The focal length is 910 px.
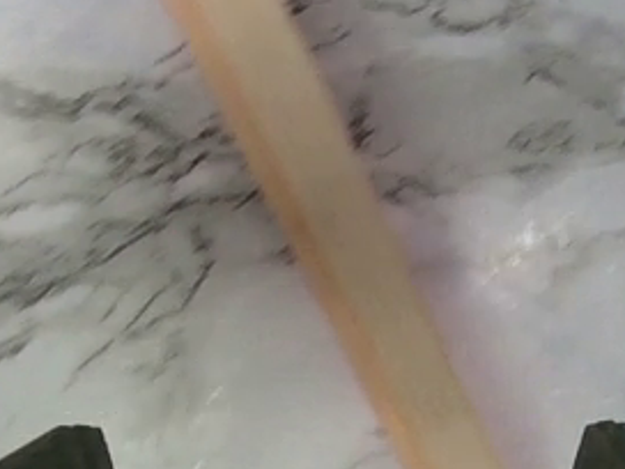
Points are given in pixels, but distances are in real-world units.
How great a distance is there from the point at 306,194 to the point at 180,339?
0.141ft

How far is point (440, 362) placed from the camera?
0.203 m

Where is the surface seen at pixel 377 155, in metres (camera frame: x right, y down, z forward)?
(0.014, -0.017, 0.195)

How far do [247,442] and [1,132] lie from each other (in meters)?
0.085

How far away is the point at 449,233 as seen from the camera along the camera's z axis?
19.9cm

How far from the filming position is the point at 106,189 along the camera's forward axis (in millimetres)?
194

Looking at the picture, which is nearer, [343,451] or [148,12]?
[148,12]

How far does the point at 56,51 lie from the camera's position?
18.8cm

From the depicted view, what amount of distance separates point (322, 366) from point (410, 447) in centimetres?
2.9

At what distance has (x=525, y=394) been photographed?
20.8 cm

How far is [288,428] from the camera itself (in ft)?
0.681

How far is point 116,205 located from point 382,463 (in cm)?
8.5

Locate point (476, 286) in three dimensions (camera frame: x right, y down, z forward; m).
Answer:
(0.037, 0.012, 0.202)

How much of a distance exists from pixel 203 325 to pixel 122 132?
0.146 ft

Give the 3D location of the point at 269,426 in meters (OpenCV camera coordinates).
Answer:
(-0.010, 0.045, 0.207)

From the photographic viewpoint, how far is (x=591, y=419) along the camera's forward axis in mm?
210

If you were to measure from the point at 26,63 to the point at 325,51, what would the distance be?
2.35 inches

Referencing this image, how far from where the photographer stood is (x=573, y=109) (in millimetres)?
194

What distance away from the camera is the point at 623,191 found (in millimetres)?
198
